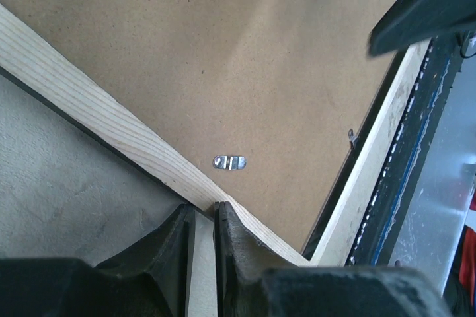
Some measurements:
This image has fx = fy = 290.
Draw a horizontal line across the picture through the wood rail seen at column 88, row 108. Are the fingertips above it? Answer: no
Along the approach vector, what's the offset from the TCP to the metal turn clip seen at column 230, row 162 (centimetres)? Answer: 2.9
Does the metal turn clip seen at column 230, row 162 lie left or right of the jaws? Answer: right
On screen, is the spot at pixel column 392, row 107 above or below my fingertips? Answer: above
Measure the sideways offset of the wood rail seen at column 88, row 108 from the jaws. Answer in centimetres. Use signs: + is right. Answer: -4.2
